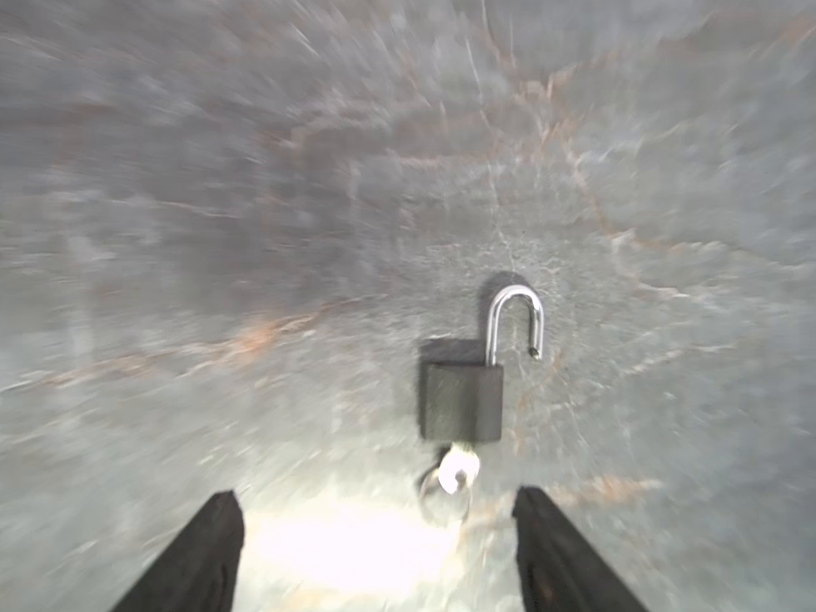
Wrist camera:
**Question:** From the wrist camera, does the padlock show up left or right of the gripper? Tell me briefly.
**Answer:** For the padlock, it's right.

**Question:** Estimate the left/right move needed to align the gripper with the shackle. Measure in mm. Tell me briefly.
**Answer:** About 63 mm right.

**Question:** What's the approach-axis offset to the padlock from the fingertips? Measure in mm. Tell me briefly.
**Answer:** Still 63 mm.

